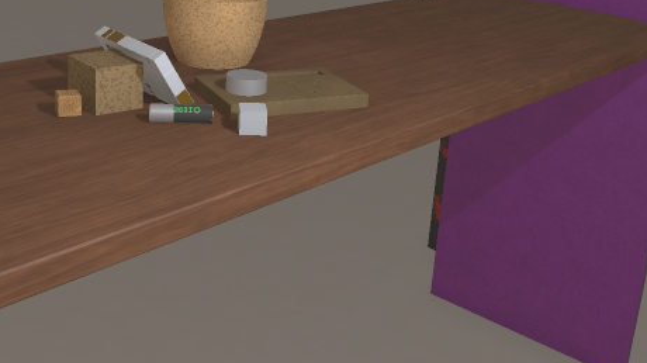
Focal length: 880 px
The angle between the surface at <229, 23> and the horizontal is 84°.
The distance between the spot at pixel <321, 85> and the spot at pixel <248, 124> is 7.0 inches.
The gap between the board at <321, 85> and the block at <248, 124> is 0.8 inches.
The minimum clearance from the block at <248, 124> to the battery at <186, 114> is 1.1 inches.
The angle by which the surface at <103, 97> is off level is 90°.
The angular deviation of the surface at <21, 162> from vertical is 90°.
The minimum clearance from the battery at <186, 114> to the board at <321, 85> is 0.8 inches.
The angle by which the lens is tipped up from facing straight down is 68°.
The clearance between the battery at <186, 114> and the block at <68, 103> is 2.9 inches.
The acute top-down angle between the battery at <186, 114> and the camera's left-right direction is 8°.
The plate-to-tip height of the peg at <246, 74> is 0.8 inches.
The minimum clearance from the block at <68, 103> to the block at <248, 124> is 6.9 inches.
